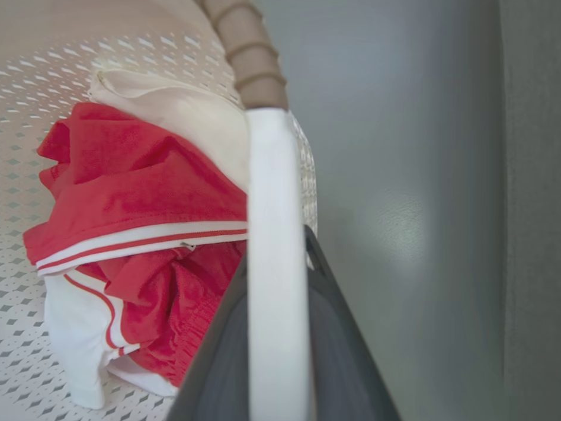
> Say the depth of point (50, 368). No need to be exact. Reply in plain English.
Point (50, 368) has a depth from the camera of 19 cm.
> Which is nearer to the camera, would you say: point (12, 304) or point (403, 106)? Reply in plain English.
Between point (12, 304) and point (403, 106), the one closer to the camera is point (12, 304).
> camera to point (106, 410) distance pls
No need to be exact. Reply in plain English.
Point (106, 410) lies at roughly 17 cm from the camera.
